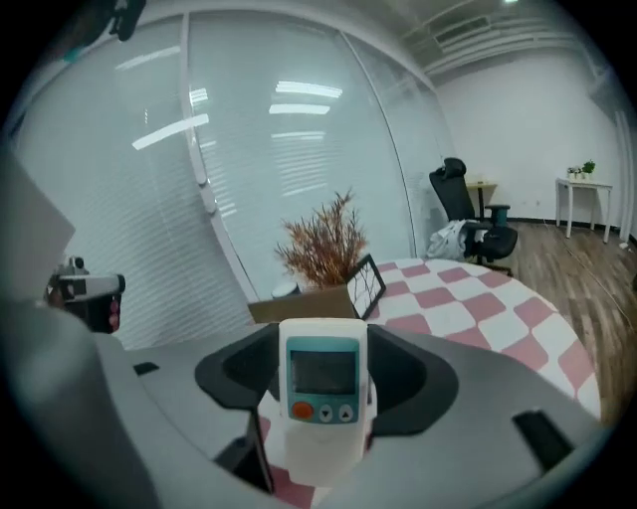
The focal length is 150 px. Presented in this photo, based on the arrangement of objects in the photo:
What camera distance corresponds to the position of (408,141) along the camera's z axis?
0.93 metres

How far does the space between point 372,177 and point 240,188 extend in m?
0.67

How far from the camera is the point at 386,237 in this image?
34.31 inches

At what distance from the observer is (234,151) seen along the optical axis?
433 mm

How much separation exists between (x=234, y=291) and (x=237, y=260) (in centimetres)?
12.5

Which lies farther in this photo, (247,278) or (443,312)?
(247,278)

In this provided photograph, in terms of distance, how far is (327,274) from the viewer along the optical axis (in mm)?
305

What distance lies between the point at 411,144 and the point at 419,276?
3.913ft

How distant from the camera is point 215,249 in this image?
0.45 meters

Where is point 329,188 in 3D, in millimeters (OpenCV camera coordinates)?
(40, -289, 644)

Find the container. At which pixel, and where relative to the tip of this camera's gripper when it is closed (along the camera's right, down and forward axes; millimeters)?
(304, 301), offset (-16, 13, 90)

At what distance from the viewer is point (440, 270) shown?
0.38 m

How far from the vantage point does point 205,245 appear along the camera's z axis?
1.416 feet

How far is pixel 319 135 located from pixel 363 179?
311 millimetres

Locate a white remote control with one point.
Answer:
(320, 389)

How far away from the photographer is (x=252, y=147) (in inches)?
18.15

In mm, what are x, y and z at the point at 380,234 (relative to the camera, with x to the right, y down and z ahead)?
(348, -109, 841)

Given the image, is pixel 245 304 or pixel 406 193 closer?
pixel 245 304
